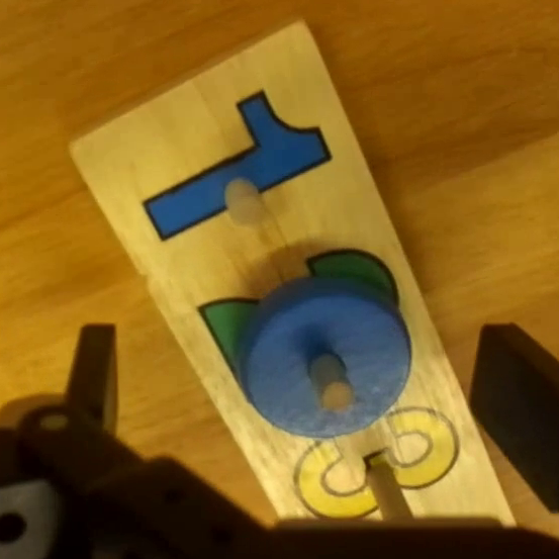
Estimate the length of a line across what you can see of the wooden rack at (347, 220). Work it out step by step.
Actual size ≈ 5.6 cm
Edge pixels: (198, 374), (411, 268)
Apparent size = √((411 − 198)² + (374 − 268)²) = 238 px
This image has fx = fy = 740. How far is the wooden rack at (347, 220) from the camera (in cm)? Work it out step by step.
Distance from the camera = focal length × actual size / apparent size = 740 × 5.6 / 238 = 17.4 cm
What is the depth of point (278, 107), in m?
0.16
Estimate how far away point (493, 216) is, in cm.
17.4
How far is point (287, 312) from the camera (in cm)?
15.8
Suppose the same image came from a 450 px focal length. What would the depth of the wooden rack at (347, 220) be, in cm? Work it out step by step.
Distance from the camera = focal length × actual size / apparent size = 450 × 5.6 / 238 = 10.6 cm
